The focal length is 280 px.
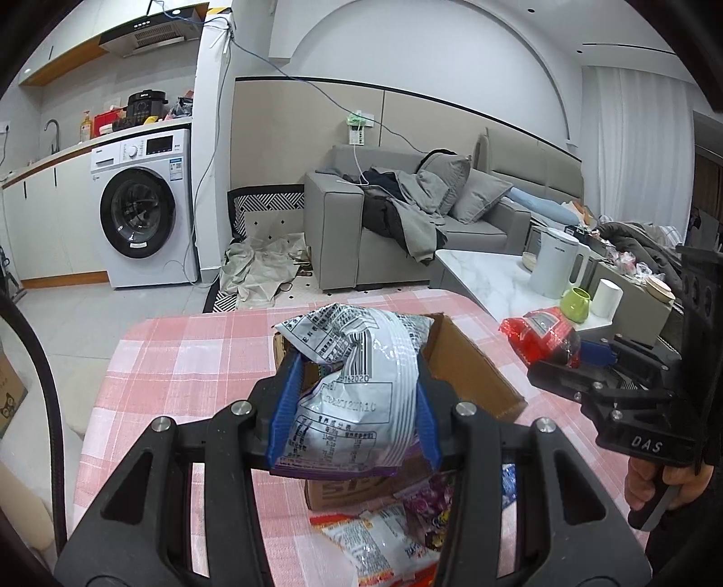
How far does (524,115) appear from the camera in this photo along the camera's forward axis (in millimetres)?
2598

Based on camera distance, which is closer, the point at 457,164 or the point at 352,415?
the point at 352,415

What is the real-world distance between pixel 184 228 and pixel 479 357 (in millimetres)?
2019

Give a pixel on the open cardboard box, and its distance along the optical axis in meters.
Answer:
(470, 361), 0.367 meters

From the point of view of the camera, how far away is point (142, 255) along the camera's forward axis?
5.337ft

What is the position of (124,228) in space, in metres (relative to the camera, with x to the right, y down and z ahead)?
(-1.756, -0.426, 1.546)

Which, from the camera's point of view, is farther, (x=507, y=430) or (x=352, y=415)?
(x=352, y=415)

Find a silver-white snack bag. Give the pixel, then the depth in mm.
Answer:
(356,393), 100 mm

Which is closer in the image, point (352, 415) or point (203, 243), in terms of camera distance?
point (352, 415)

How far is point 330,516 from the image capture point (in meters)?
0.24

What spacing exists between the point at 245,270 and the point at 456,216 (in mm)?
1880

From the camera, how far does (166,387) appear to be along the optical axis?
38.9 centimetres

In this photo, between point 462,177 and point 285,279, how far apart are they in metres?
1.79

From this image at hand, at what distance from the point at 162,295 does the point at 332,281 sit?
1365 millimetres

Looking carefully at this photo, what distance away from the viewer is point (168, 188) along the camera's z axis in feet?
4.99

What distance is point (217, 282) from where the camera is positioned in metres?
1.98

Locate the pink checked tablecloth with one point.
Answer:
(180, 352)

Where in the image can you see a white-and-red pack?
(374, 542)

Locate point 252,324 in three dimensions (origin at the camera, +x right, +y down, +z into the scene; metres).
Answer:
(-0.233, 0.091, 0.597)

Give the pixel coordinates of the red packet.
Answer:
(540, 334)

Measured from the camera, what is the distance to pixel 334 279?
1998mm

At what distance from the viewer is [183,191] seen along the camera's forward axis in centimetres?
158.7
